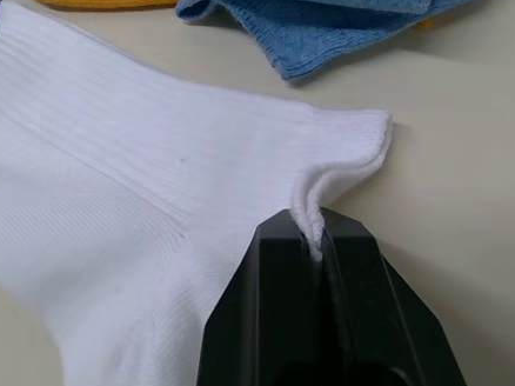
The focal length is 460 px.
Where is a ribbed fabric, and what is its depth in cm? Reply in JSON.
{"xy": [107, 184], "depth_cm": 13.3}
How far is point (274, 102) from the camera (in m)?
0.131
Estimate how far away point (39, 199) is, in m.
0.137
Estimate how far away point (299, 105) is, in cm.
12.8
